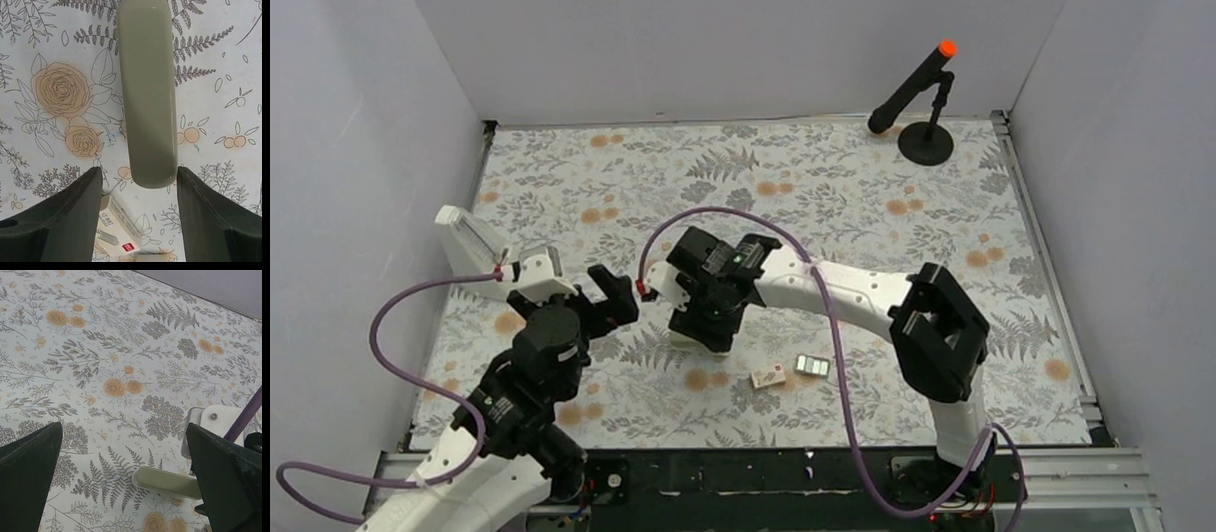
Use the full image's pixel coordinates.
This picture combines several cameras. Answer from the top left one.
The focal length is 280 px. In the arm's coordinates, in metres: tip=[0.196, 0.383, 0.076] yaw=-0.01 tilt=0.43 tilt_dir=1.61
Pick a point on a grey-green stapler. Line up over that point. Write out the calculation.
Grey-green stapler: pixel (145, 71)
Spot straight below the gripper: (139, 164)
Error right in the picture ≈ 0.002 m
Error up in the picture ≈ 0.051 m
Picture right, in the arm's axes = (cos(yaw), sin(yaw)) = (cos(-0.01), sin(-0.01)) = (1.000, -0.010)
Picture up, in the arm's axes = (-sin(yaw), cos(yaw)) = (0.010, 1.000)
Move = error right · picture right + error up · picture up = 0.002 · (1.000, -0.010) + 0.051 · (0.010, 1.000) = (0.003, 0.051) m
New position = tip + move = (0.196, 0.383) + (0.003, 0.051) = (0.199, 0.434) m
Distance to move = √(0.003² + 0.051²) = 0.051 m
Lined up to begin with (within 0.02 m)? 0.051 ≥ 0.02, so no
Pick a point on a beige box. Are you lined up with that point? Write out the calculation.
Beige box: pixel (120, 228)
Spot straight below the gripper: (139, 164)
Error right in the picture ≈ -0.017 m
Error up in the picture ≈ -0.083 m
Picture right, in the arm's axes = (cos(yaw), sin(yaw)) = (cos(-0.01), sin(-0.01)) = (1.000, -0.010)
Picture up, in the arm's axes = (-sin(yaw), cos(yaw)) = (0.010, 1.000)
Move = error right · picture right + error up · picture up = -0.017 · (1.000, -0.010) + (-0.083) · (0.010, 1.000) = (-0.018, -0.083) m
New position = tip + move = (0.196, 0.383) + (-0.018, -0.083) = (0.178, 0.300) m
Distance to move = √((-0.018)² + (-0.083)²) = 0.085 m
Lined up (within 0.02 m)? 0.085 ≥ 0.02, so no
